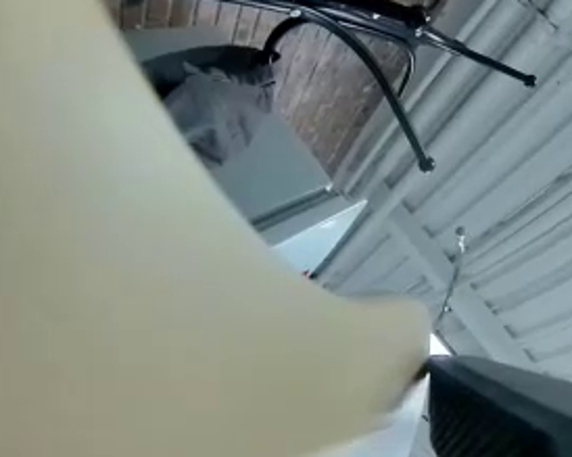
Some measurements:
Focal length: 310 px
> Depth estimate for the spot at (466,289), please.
194.5 cm
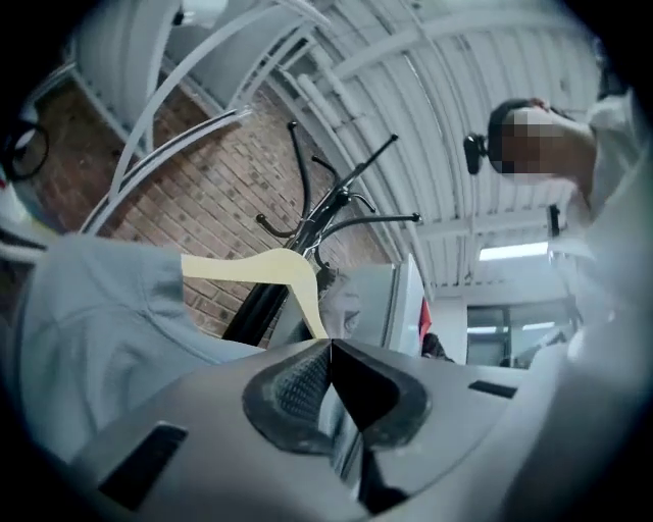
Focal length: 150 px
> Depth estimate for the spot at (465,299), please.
250.2 cm
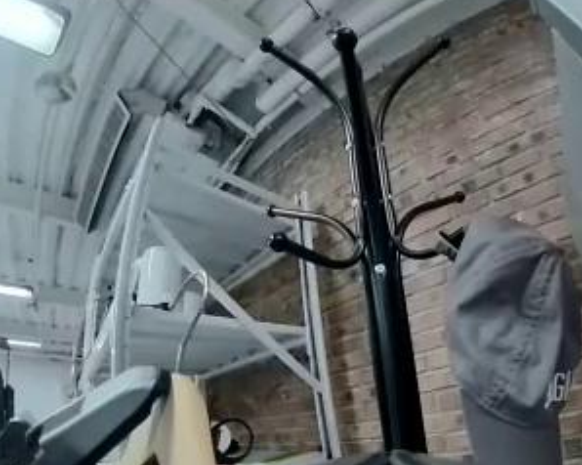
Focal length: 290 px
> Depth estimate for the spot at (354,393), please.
85.1 cm
